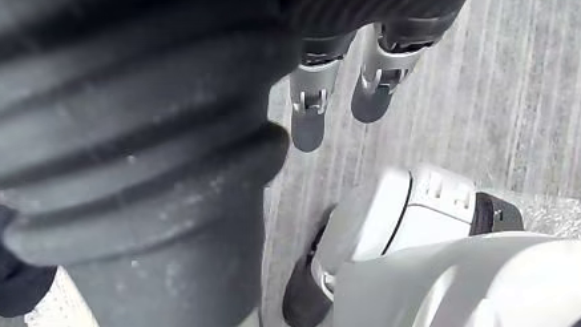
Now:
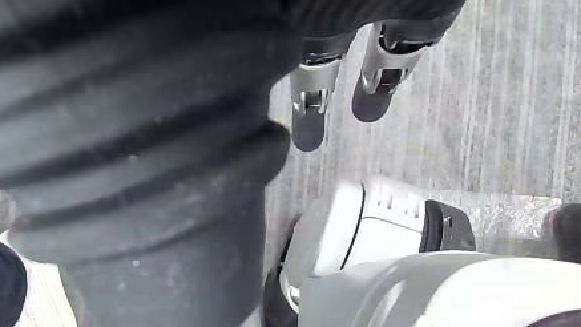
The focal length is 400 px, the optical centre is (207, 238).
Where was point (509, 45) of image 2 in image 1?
[563, 43]
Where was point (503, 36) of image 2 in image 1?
[558, 33]
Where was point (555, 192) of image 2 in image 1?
out of view
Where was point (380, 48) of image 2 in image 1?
on the gripper
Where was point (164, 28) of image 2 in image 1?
on the gripper
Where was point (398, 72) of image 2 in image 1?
on the gripper
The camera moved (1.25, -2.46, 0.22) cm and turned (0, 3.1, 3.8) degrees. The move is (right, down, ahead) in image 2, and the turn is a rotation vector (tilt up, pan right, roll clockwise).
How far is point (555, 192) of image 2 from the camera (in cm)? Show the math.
In image 1: out of view, so can't triangulate
Depth ≈ 54.6 cm
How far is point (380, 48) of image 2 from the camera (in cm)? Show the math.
In image 1: it moves with the camera, so can't triangulate
Depth ≈ 14.4 cm
